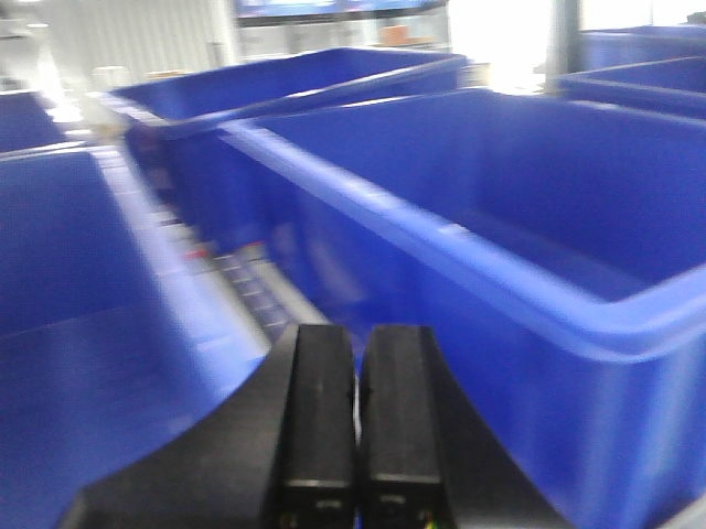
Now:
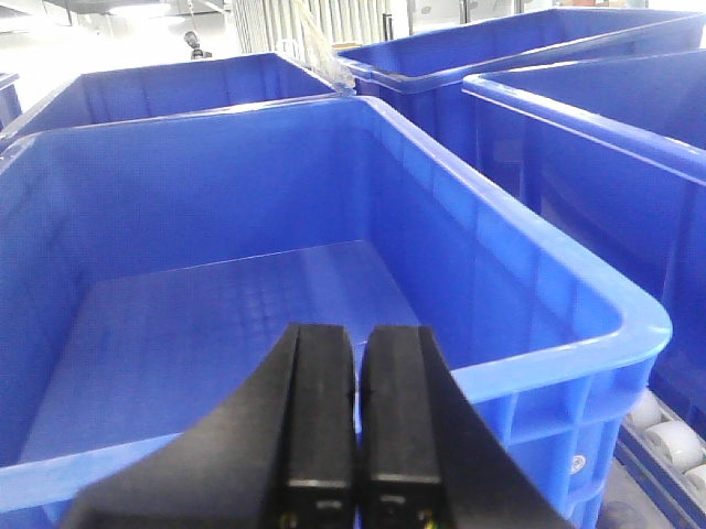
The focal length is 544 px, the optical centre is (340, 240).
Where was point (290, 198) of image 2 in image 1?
[25, 269]
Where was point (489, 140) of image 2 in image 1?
[253, 190]
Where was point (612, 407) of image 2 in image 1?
out of view
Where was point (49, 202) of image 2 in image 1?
out of view
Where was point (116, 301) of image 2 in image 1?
out of view
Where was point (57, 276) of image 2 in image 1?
out of view
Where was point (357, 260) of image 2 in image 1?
[113, 332]
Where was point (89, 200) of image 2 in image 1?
out of view
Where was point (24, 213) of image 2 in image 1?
out of view
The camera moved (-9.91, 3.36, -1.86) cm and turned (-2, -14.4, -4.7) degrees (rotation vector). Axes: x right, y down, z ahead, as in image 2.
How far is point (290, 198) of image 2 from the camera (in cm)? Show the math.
Same point in image 1: (25, 269)
Lens distortion: small
Corrected for the turn = (25, 269) rotated by (2, 14.4, 4.7) degrees = (187, 230)
Disparity in x = 187 - 290 = -103 px
Pixels from centre = 187 - 340 = -153 px
Depth = (focal length × move right - pixels from centre × move ahead) / disparity = (544 × (-9.91) - (-153) × (-1.86)) / (-103) = (-5391.04 - 284.58) / (-103) = -5675.62 / (-103) = 55.1 cm
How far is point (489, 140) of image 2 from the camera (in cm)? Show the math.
Same point in image 1: (253, 190)
Lens distortion: small
Corrected for the turn = (253, 190) rotated by (2, 14.4, 4.7) degrees = (396, 170)
Disparity in x = 396 - 489 = -93 px
Pixels from centre = 396 - 340 = 56 px
Depth = (focal length × move right - pixels from centre × move ahead) / disparity = (544 × (-9.91) - 56 × (-1.86)) / (-93) = (-5391.04 - (-104.16)) / (-93) = -5286.88 / (-93) = 56.8 cm
